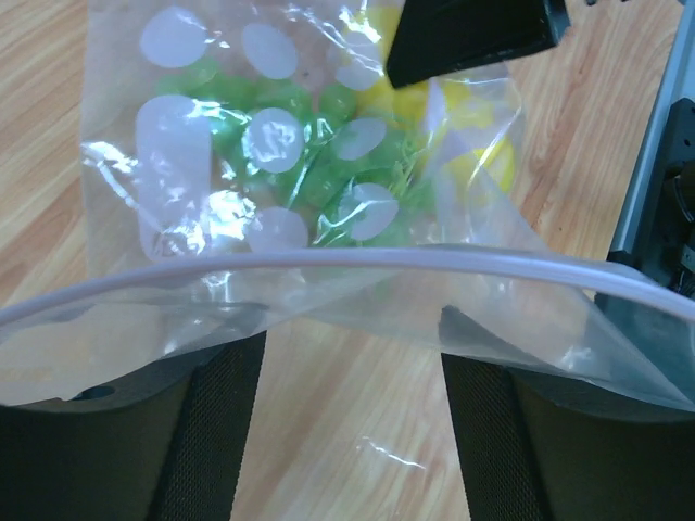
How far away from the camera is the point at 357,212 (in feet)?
0.63

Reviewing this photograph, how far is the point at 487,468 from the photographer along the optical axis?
0.10 metres

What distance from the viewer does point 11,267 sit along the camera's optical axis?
17.0 cm

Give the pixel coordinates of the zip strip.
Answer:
[327,261]

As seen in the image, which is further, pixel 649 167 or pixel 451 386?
pixel 649 167

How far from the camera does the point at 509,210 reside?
0.27 meters

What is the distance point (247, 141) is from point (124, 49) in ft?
0.28

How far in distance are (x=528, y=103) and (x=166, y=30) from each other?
0.24m

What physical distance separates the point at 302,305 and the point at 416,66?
0.12 meters

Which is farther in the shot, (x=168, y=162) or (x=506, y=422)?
(x=168, y=162)

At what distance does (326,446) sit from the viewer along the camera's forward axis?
192mm

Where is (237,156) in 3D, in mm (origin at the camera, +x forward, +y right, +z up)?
(185, -52, 47)

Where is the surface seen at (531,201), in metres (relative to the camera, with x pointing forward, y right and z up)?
(0.276, 0.116, 0.041)

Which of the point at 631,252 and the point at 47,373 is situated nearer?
the point at 47,373

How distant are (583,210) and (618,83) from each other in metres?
0.14

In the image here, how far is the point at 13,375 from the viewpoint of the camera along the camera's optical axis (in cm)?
16.1

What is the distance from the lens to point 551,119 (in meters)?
0.30

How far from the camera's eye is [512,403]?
0.272 ft
